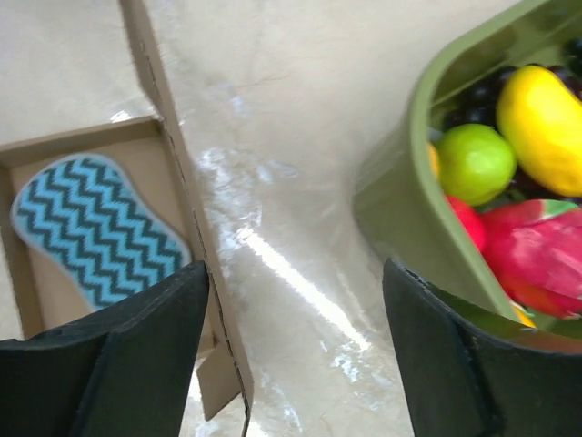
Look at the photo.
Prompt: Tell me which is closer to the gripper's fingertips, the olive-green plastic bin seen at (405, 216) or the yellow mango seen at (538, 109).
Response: the olive-green plastic bin

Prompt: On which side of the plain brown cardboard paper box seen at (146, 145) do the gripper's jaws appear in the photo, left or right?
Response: right

